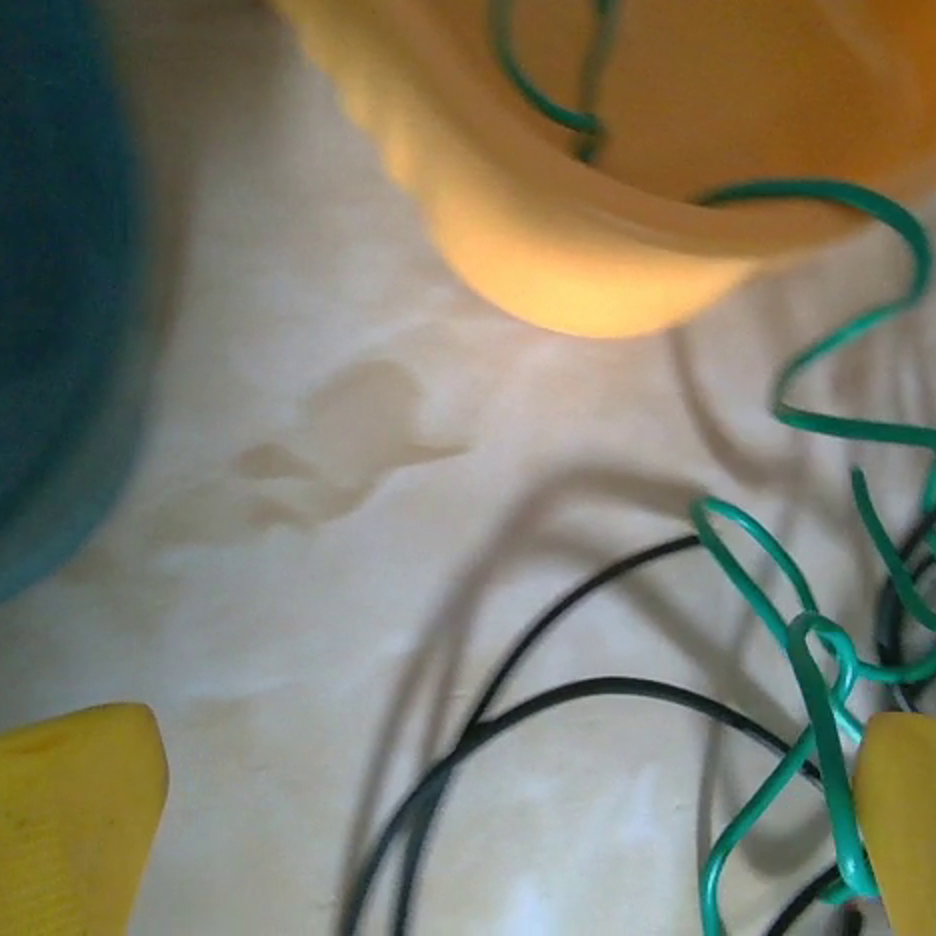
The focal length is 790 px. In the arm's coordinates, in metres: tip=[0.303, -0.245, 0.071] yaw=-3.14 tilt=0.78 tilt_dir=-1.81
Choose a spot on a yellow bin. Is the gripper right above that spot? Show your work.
Yellow bin: at (887, 85)
Spot straight below the gripper: (436, 732)
Offset right in the image ≈ 0.110 m
Offset up in the image ≈ 0.160 m
Image right, in the arm's axes = (cos(yaw), sin(yaw)) = (cos(-3.14), sin(-3.14)) = (-1.000, -0.002)
Image up, in the arm's axes = (-sin(yaw), cos(yaw)) = (0.002, -1.000)
Move = offset right × image right + offset up × image up = 0.110 × (-1.000, -0.002) + 0.160 × (0.002, -1.000) = (-0.110, -0.160) m
New position = tip + move = (0.303, -0.245) + (-0.110, -0.160) = (0.193, -0.405) m
Distance to move = √((-0.110)² + (-0.160)²) = 0.194 m
Lined up (within 0.02 m)? 0.194 ≥ 0.02, so no
